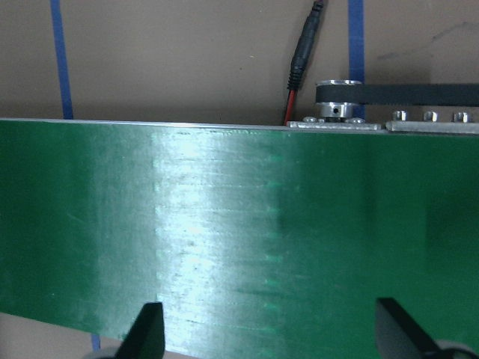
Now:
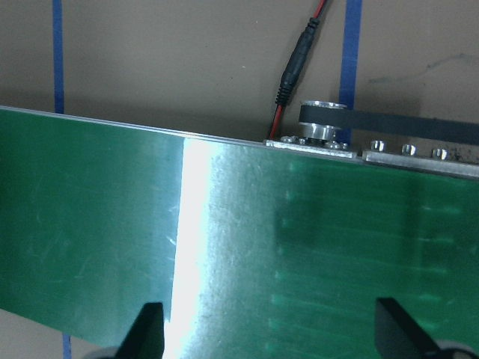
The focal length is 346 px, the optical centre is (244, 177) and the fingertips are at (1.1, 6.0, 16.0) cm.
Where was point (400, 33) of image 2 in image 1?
[402, 8]
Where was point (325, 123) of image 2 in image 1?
[342, 100]
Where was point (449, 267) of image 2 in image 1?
out of view
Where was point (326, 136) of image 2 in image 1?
[345, 114]
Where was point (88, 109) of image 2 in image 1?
[98, 114]
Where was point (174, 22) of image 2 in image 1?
[177, 19]
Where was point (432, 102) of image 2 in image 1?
[442, 72]
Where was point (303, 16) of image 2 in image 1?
[306, 2]
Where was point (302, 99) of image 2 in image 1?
[315, 81]
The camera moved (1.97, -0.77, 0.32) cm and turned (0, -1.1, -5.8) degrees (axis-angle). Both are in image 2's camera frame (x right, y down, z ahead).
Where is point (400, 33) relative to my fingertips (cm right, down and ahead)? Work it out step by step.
Match in image 1: (402, 8)
Lens distortion: small
Without the rotation = (402, 8) rotated by (0, 1.1, 5.8) degrees = (427, 24)
Disparity in x = 427 − 400 = 27 px
Pixels from centre = 427 − 244 = 183 px
Depth = (focal length × move right − pixels from centre × move ahead) / disparity = (346 × 1.97 − 183 × 0.32) / 27 = (681.62 − 58.56) / 27 = 623.06 / 27 = 23.1 cm
Right of the camera = (x − centre x) × depth / focal length = (400 − 244) × 23.1 / 346 = 10.4 cm
Down from the camera = (y − centre y) × depth / focal length = (33 − 177) × 23.1 / 346 = -9.6 cm
Offset = (right, down, depth) − fingertips = (10.4, -9.6, 23.1) − (1.1, 6.0, 16.0) = (9.3, -15.6, 7.1) cm
Is that point where the fingertips would close? no
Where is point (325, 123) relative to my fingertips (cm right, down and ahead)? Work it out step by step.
Match in image 1: (342, 100)
Lens distortion: small
Without the rotation = (342, 100) rotated by (0, 1.1, 5.8) degrees = (357, 110)
Disparity in x = 357 − 325 = 32 px
Pixels from centre = 357 − 244 = 113 px
Depth = (focal length × move right − pixels from centre × move ahead) / disparity = (346 × 1.97 − 113 × 0.32) / 32 = (681.62 − 36.16) / 32 = 645.46 / 32 = 20.2 cm
Right of the camera = (x − centre x) × depth / focal length = (325 − 244) × 20.2 / 346 = 4.7 cm
Down from the camera = (y − centre y) × depth / focal length = (123 − 177) × 20.2 / 346 = -3.2 cm
Offset = (right, down, depth) − fingertips = (4.7, -3.2, 20.2) − (1.1, 6.0, 16.0) = (3.6, -9.2, 4.2) cm
Is that point where the fingertips would close? no
